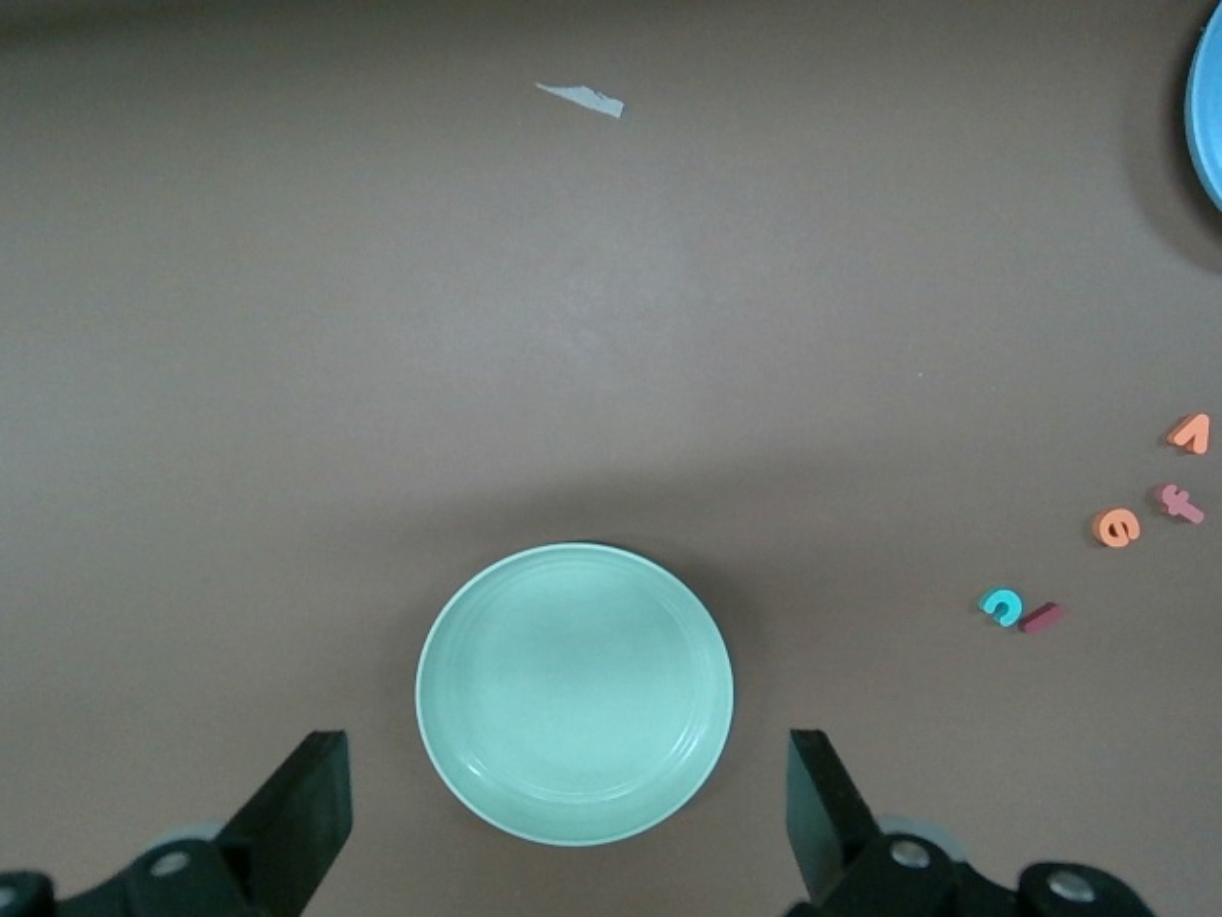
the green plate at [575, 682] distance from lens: 480 mm.
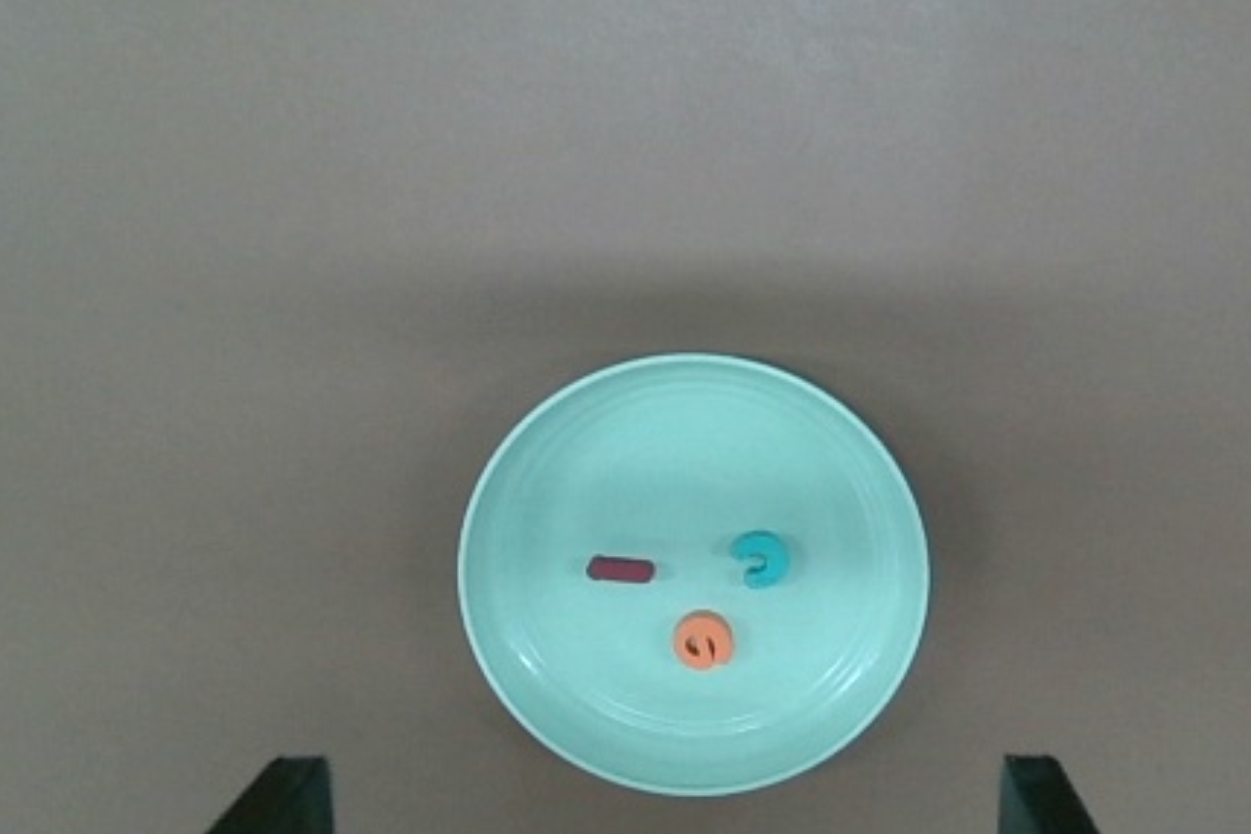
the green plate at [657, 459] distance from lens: 485 mm.
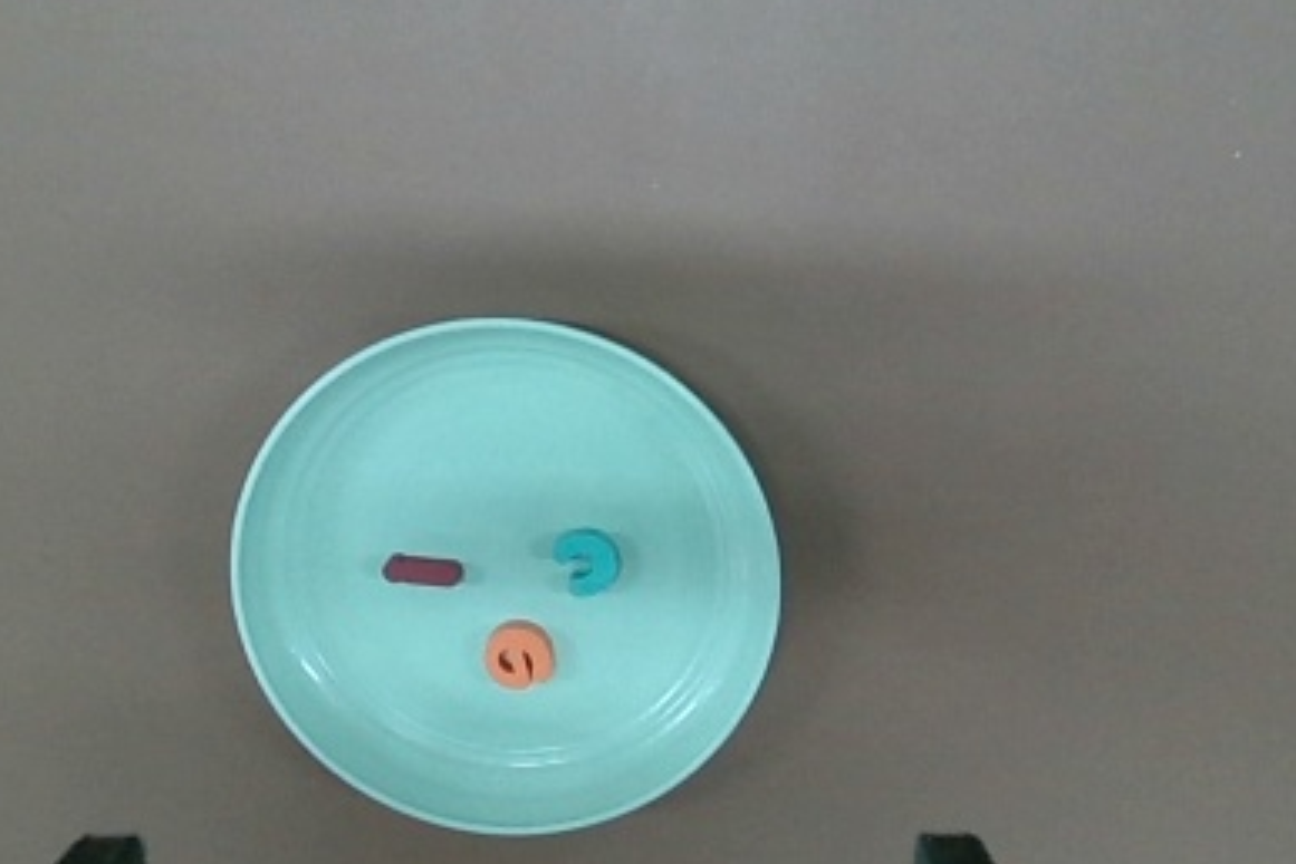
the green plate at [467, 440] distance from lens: 475 mm.
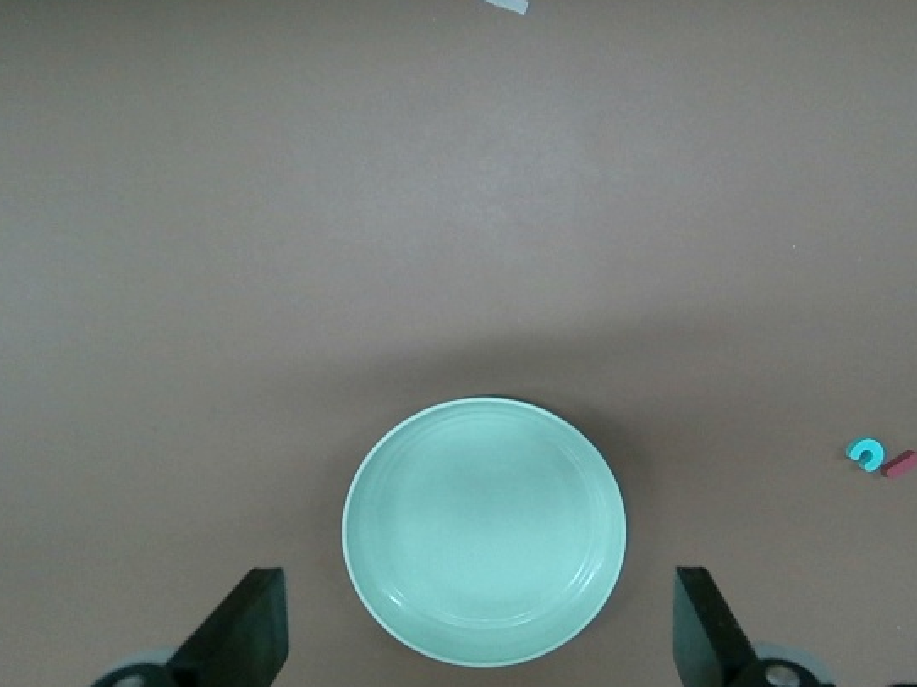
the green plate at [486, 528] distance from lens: 476 mm.
